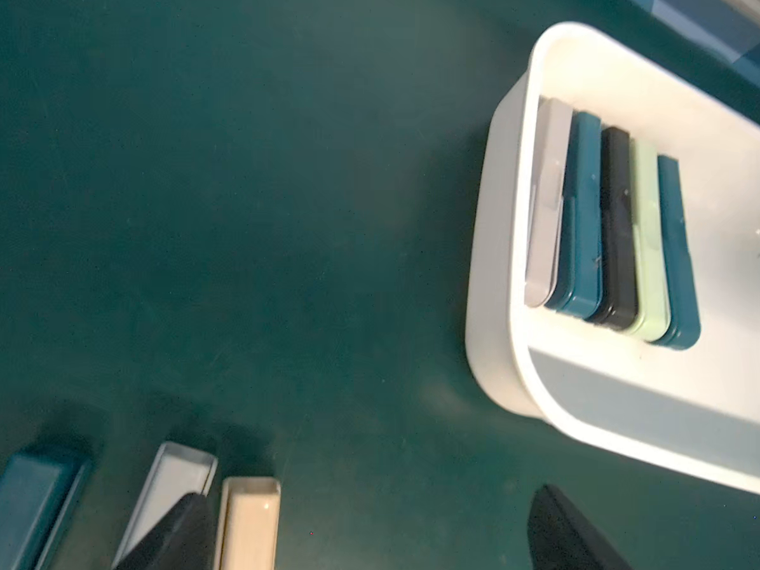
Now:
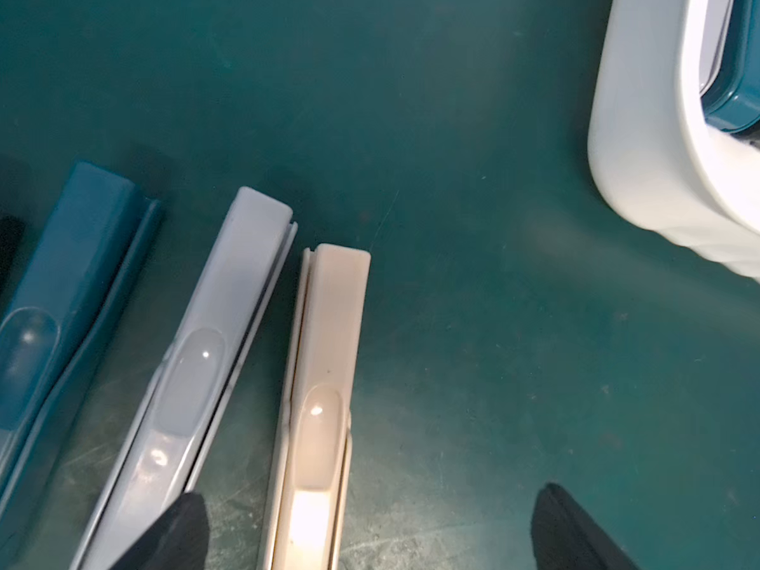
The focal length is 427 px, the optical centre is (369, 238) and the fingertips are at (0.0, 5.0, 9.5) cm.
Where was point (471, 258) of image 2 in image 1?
[376, 455]
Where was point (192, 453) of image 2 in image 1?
out of view
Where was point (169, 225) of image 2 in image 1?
[99, 473]
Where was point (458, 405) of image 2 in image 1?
out of view
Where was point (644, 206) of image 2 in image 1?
[511, 403]
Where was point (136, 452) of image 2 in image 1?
out of view
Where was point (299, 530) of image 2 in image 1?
out of view
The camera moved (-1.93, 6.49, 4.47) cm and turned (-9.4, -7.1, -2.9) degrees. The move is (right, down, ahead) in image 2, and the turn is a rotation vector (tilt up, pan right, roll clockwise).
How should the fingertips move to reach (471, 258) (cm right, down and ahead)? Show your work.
Same point in image 1: (376, 455)
Lens distortion: small, but non-square pixels can throw off triangulation
Depth by eye ~ 20.4 cm
Right of the camera = (x - centre x) * depth / focal length = (471 - 369) * 20.4 / 427 = 4.9 cm
Down from the camera = (y - centre y) * depth / focal length = (258 - 238) * 20.4 / 427 = 1.0 cm
From the fingertips = (right, down, depth) - fingertips = (4.9, 1.0, 20.4) - (0.0, 5.0, 9.5) = (4.9, -4.0, 10.9) cm
Would the fingertips close on that exact spot? no
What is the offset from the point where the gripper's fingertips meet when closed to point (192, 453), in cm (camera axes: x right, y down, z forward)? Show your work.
Same point in image 1: out of view, so can't triangulate
Depth by eye ~ 14.4 cm
Right of the camera ~ -5.9 cm
Down from the camera ~ 6.8 cm
From the fingertips = (right, down, depth) - fingertips = (-5.9, 6.8, 14.4) - (0.0, 5.0, 9.5) = (-5.9, 1.8, 4.9) cm
Would the fingertips close on that exact spot? no
